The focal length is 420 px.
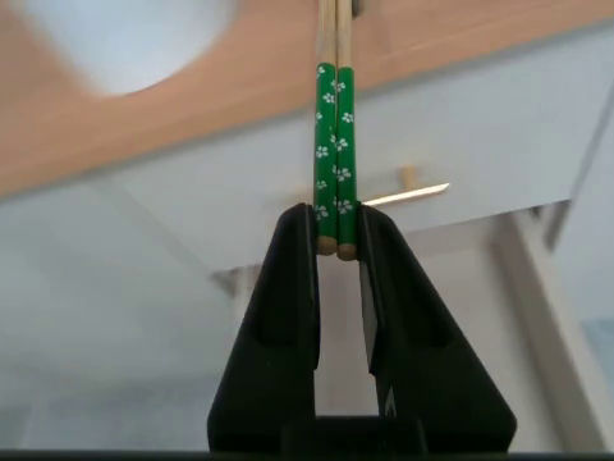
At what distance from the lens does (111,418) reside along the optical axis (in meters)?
1.074

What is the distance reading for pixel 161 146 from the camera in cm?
31.1

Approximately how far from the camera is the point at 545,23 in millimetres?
250

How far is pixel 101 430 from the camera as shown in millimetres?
1068

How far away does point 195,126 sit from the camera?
0.303 m

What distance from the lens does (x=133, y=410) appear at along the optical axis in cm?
106.6

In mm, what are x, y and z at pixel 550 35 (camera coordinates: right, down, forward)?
(146, -117, 250)

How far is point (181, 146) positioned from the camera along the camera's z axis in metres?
0.311

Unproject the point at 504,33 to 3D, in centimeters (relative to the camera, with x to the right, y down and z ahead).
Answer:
(12.2, -12.1, 25.7)

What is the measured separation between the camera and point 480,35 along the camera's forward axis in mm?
262
